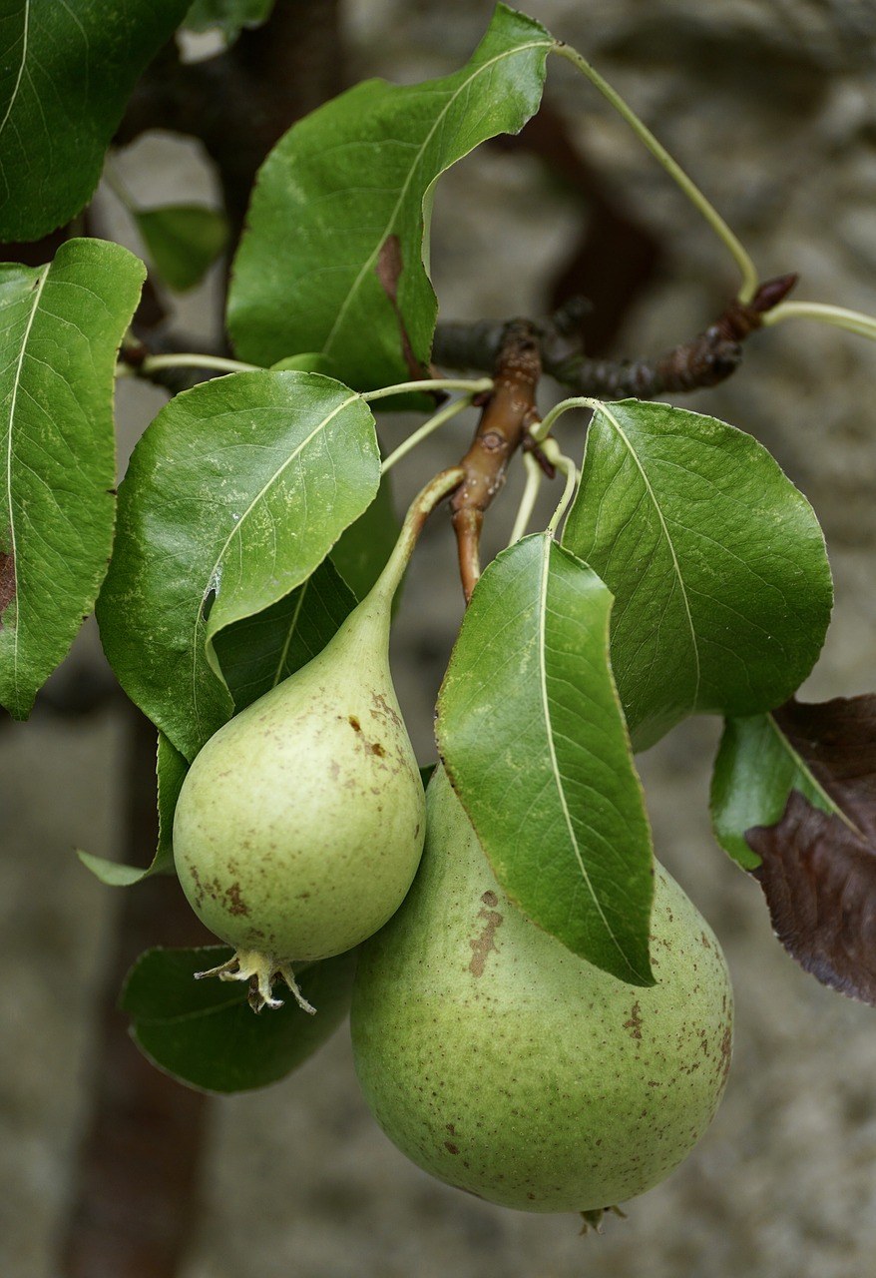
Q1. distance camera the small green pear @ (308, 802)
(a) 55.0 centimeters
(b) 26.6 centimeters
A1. b

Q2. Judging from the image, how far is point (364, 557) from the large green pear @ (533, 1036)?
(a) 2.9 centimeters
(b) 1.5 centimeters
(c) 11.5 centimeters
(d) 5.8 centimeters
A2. c

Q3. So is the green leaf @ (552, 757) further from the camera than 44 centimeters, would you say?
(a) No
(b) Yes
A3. a

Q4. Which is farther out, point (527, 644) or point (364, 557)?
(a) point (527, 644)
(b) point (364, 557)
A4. b

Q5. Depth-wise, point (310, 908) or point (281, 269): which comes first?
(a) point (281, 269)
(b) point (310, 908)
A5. b

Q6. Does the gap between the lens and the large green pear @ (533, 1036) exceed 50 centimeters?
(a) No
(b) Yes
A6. a

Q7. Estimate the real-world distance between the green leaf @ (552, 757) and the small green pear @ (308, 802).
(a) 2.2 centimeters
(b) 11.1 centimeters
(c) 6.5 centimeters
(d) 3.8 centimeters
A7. d

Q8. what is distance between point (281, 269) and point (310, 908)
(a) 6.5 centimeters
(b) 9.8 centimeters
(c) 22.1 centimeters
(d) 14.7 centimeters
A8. d

